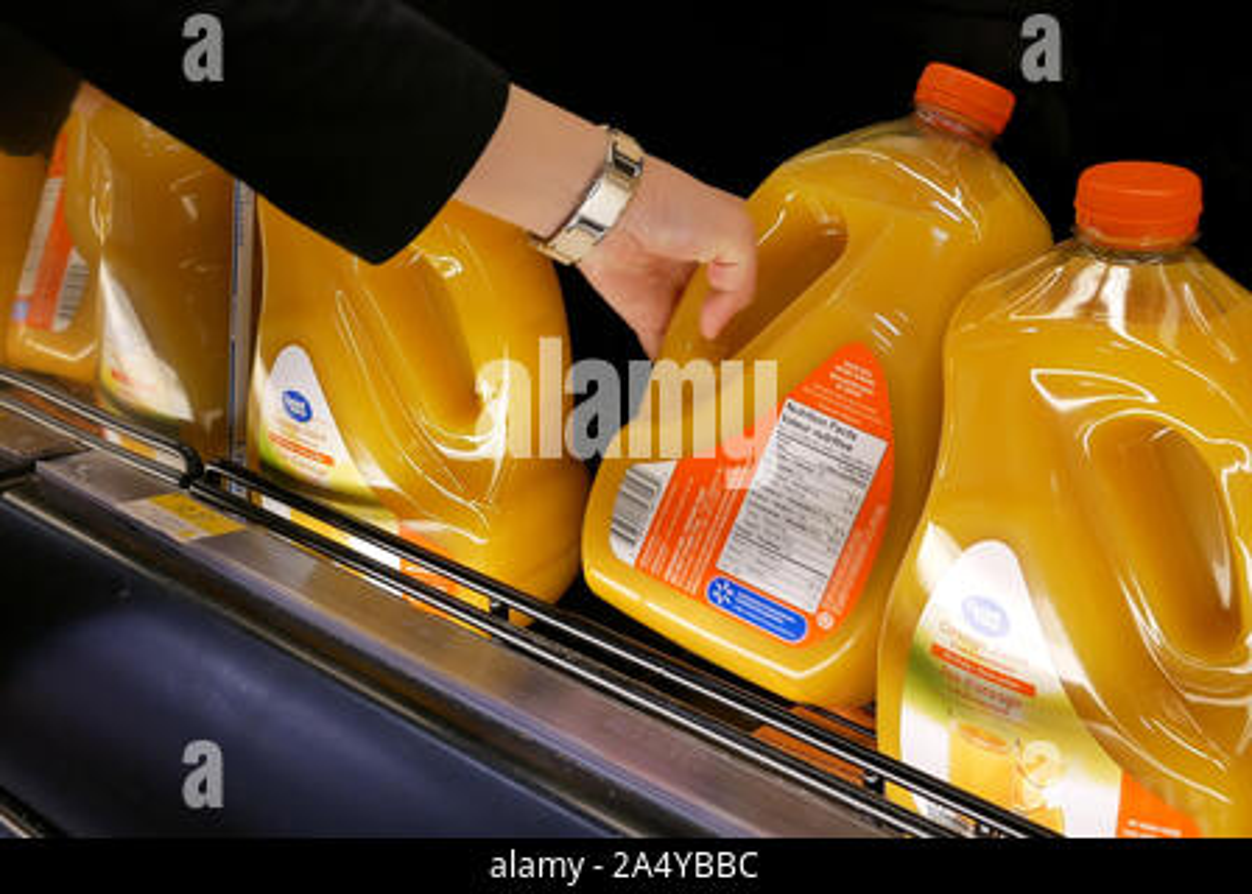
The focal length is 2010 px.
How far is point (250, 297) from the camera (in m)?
1.037
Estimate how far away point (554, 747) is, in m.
0.714
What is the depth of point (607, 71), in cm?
104.4
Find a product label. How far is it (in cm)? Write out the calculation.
Pixel: (1013, 713)
Endpoints: (932, 596), (1102, 836)
Size in the image = sqrt((1102 - 932)^2 + (836 - 596)^2) = 294 px
Real size: about 11.2 cm
Depth = focal length * real size / size in the image = 2010 * 11.2 / 294 = 76.6 cm
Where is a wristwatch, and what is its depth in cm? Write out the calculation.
Pixel: (599, 202)
Endpoints: (557, 261), (638, 143)
Size in the image = sqrt((638 - 557)^2 + (261 - 143)^2) = 143 px
Real size: about 5.8 cm
Depth = focal length * real size / size in the image = 2010 * 5.8 / 143 = 81.5 cm
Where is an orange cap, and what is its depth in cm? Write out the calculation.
Pixel: (1138, 202)
Endpoints: (1074, 199), (1203, 205)
Size in the image = sqrt((1203 - 1074)^2 + (205 - 199)^2) = 129 px
Real size: about 4.7 cm
Depth = focal length * real size / size in the image = 2010 * 4.7 / 129 = 73.2 cm
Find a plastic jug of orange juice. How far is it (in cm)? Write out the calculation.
Pixel: (831, 412)
Endpoints: (697, 652), (965, 76)
Size in the image = sqrt((965 - 697)^2 + (652 - 76)^2) = 635 px
Real size: about 26.7 cm
Depth = focal length * real size / size in the image = 2010 * 26.7 / 635 = 84.5 cm
